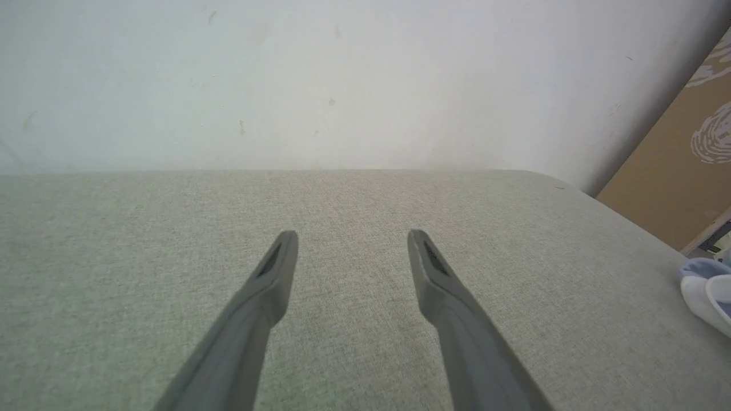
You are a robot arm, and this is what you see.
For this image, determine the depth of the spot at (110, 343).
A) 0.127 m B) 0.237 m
A
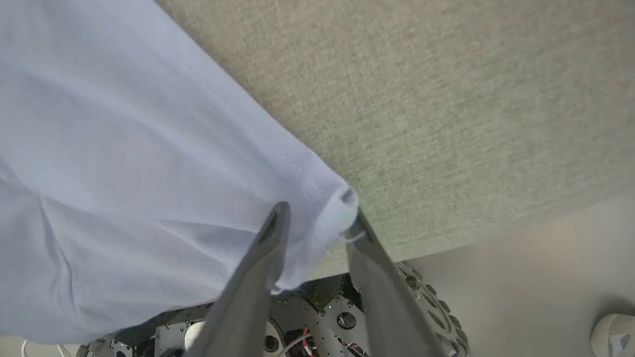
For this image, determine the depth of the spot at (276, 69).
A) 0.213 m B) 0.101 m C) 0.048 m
B
